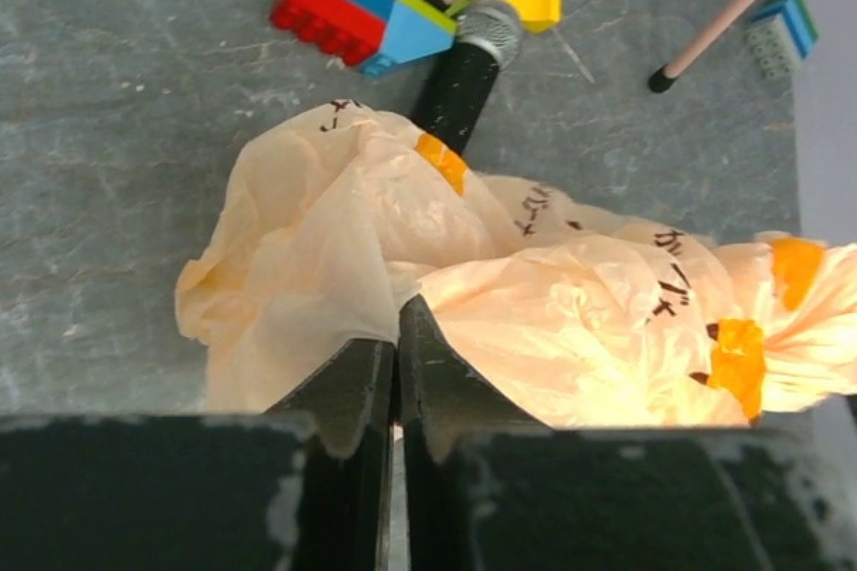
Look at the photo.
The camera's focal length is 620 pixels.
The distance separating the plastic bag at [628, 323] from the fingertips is 63 mm.
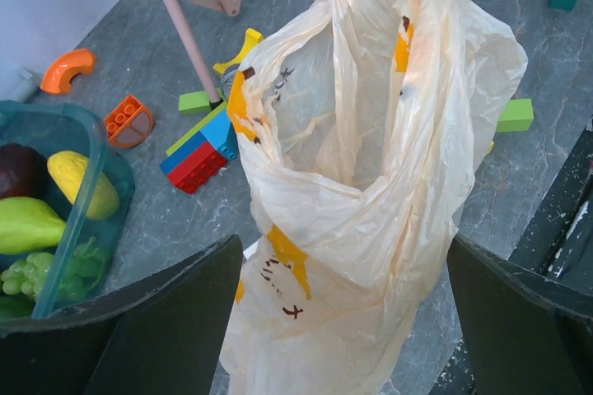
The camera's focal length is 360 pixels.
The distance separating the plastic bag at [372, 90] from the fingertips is 85 mm.
